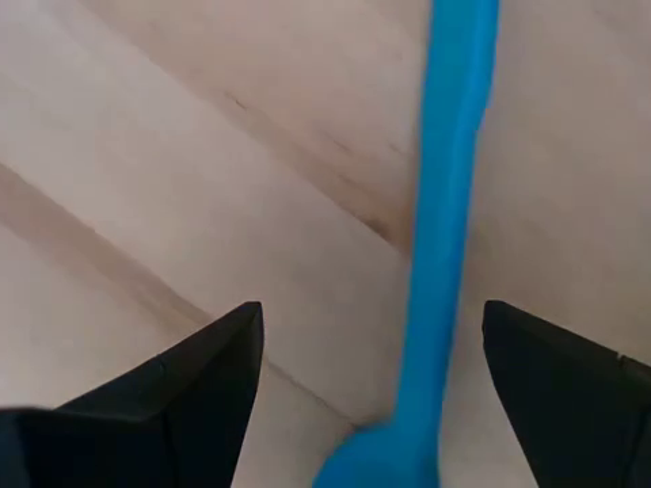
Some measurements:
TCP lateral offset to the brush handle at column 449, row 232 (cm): right by 2
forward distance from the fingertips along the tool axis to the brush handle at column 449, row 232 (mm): 13
